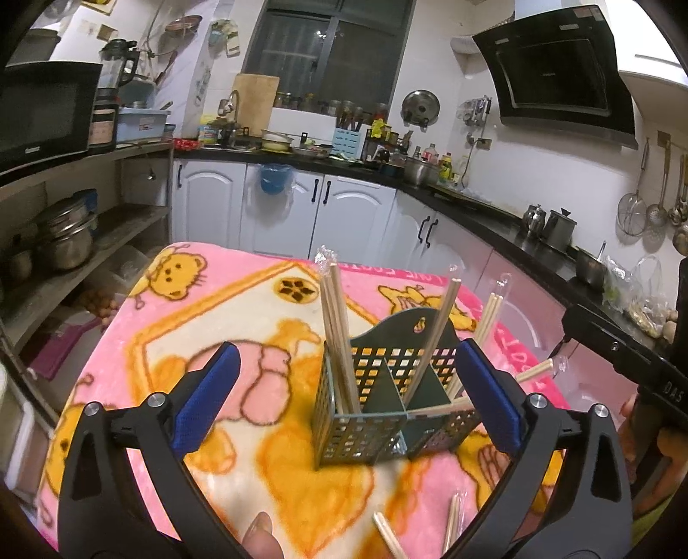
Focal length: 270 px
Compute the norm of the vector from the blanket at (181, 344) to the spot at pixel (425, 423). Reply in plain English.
The estimated distance from the spot at pixel (425, 423) to the blanket at (181, 344) is 32.5 centimeters.
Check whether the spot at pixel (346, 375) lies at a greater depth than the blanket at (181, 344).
no
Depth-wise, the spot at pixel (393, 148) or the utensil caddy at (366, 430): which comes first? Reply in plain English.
From the camera's viewpoint, the closer of the spot at pixel (393, 148) and the utensil caddy at (366, 430) is the utensil caddy at (366, 430).
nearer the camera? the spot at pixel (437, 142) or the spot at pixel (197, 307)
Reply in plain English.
In the comparison between the spot at pixel (437, 142) and the spot at pixel (197, 307), the closer to the camera is the spot at pixel (197, 307).
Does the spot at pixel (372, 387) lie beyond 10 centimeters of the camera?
yes
